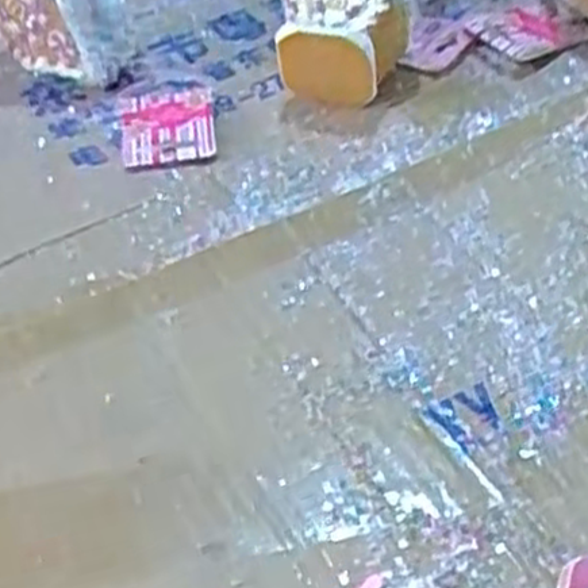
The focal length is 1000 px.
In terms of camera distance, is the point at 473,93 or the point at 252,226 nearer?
the point at 252,226

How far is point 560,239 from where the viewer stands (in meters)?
0.432

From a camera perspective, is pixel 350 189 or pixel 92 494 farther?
pixel 350 189

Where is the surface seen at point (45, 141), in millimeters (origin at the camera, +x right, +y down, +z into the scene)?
(-125, -77, 523)

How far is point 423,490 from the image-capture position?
347mm

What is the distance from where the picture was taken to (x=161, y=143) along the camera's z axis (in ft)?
1.664

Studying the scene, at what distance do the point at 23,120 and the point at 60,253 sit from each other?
0.365 ft

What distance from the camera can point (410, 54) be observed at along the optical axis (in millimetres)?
547

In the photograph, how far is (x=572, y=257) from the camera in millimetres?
425

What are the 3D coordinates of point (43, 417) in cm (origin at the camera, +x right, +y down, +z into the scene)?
(-9.5, 4.7, 38.6)

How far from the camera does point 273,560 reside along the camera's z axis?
333 millimetres

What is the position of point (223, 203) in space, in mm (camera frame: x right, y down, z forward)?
(-33, -42, 477)

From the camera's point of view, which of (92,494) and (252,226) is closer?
(92,494)

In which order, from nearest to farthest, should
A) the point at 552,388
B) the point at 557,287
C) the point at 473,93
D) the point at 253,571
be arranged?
the point at 253,571
the point at 552,388
the point at 557,287
the point at 473,93

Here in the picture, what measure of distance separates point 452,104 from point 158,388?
0.765 feet

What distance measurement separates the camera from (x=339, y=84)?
516mm

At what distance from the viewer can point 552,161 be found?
1.543 ft

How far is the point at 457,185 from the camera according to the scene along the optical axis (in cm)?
46.8

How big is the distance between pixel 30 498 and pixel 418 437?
0.141 meters

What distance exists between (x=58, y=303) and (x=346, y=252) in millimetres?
123

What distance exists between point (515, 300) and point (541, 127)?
0.400 feet

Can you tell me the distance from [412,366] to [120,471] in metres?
0.117

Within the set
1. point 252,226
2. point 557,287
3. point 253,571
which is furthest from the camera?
point 252,226
